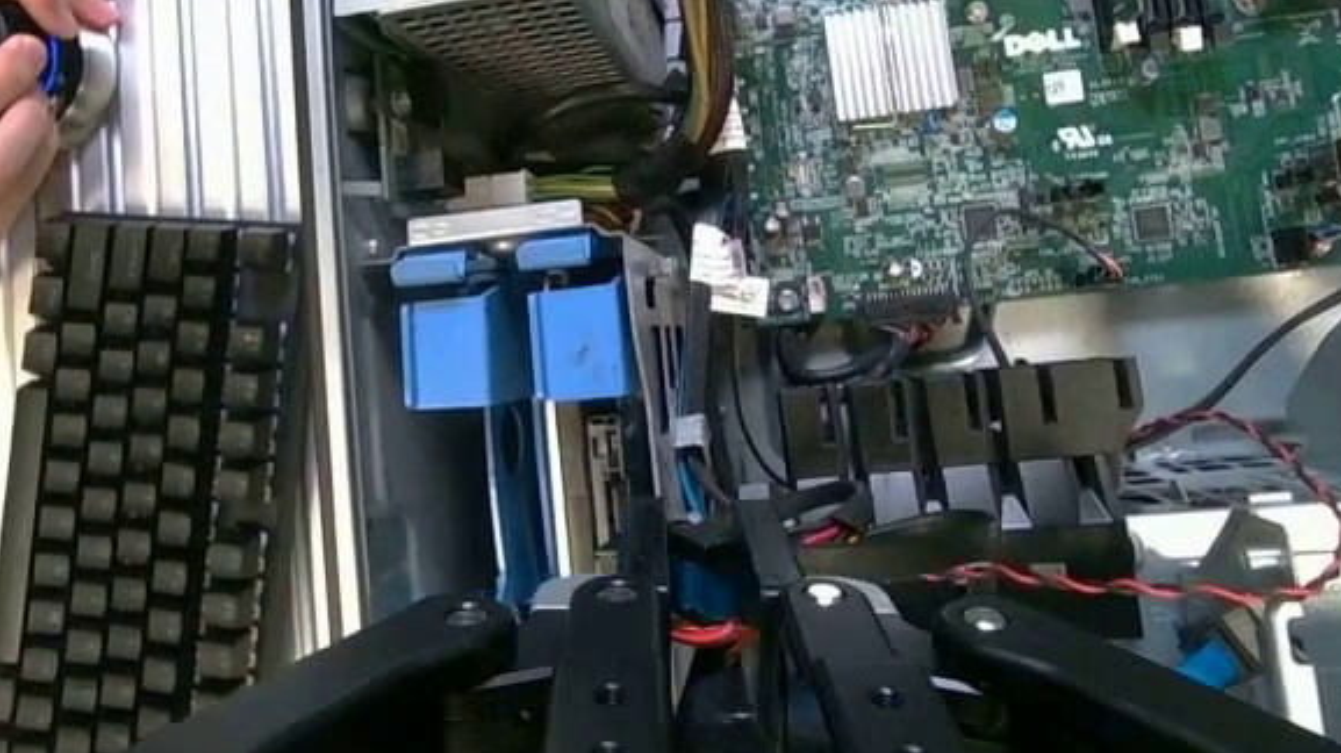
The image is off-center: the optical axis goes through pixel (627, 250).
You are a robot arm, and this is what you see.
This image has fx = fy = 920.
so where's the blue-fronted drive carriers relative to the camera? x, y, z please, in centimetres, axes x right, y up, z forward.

(-1.1, -2.2, 21.7)

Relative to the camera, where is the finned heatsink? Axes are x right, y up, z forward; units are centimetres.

(9.8, 7.1, 34.0)

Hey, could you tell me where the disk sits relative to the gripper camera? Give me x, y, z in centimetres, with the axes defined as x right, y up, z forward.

(-0.9, -5.7, 22.0)

